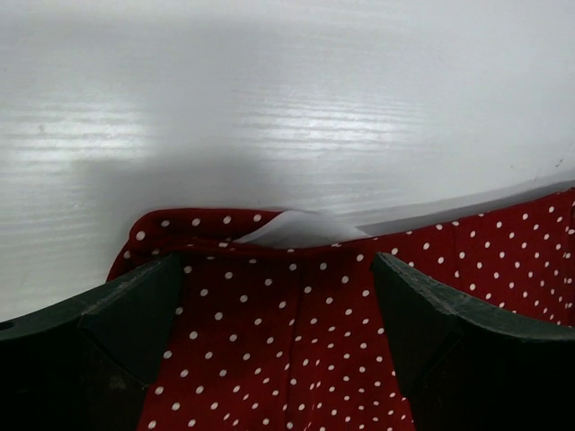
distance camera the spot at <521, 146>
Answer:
19.0 cm
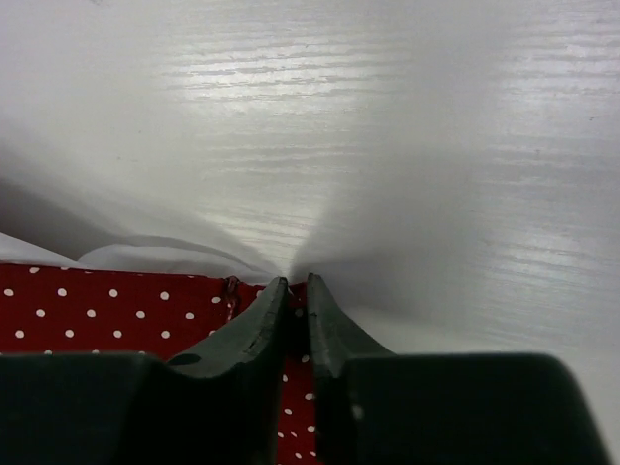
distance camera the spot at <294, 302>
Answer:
11.9 cm
